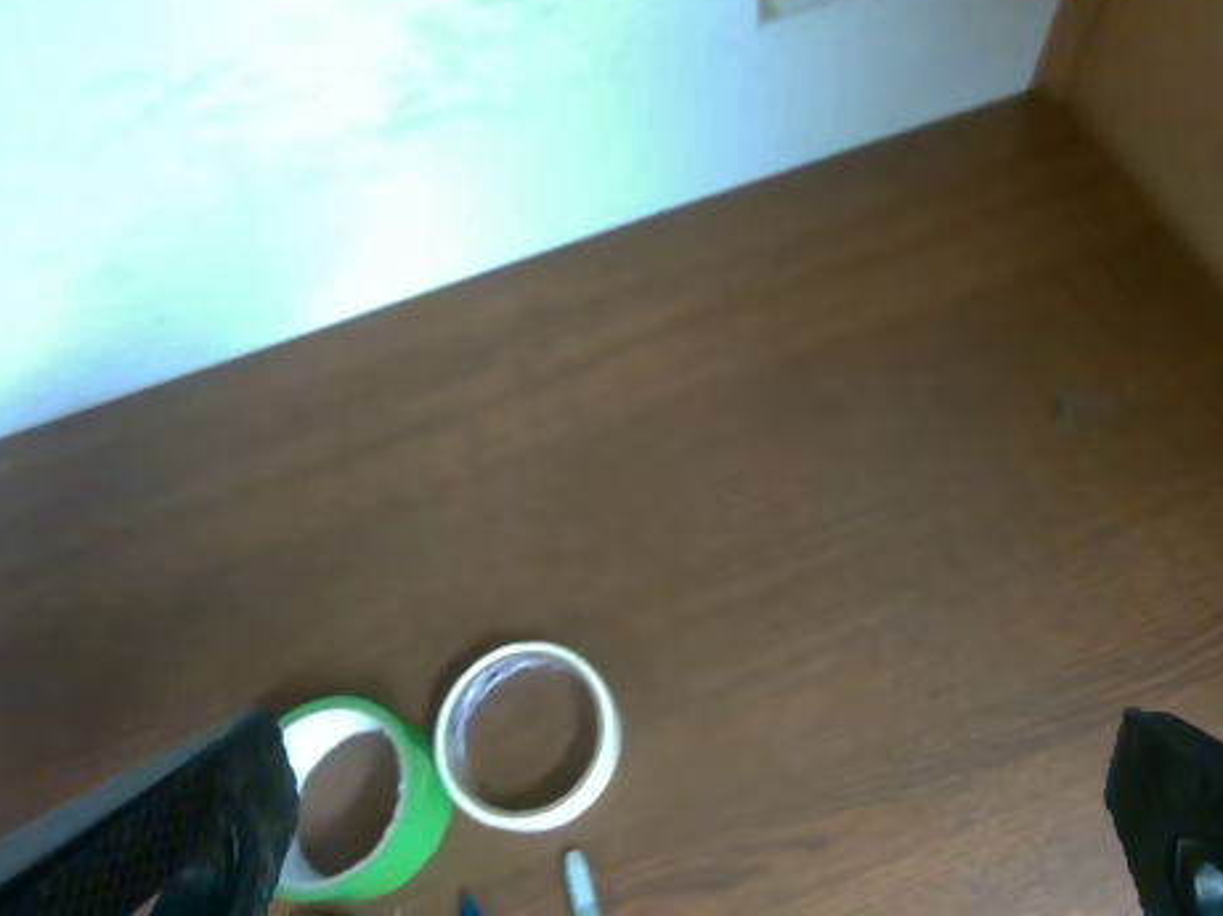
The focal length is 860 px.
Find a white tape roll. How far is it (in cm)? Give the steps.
Pixel: (531, 654)
Edge pixels: (526, 643), (526, 832)
Size in the image = 832 - 643 = 189 px
True size ≈ 9.2 cm
Depth = focal length * true size / size in the image = 860 * 9.2 / 189 = 41.9 cm
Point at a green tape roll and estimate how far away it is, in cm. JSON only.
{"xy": [335, 718], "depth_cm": 42.6}
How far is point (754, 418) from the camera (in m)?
0.537
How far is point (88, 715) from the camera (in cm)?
47.4
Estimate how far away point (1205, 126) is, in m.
0.531
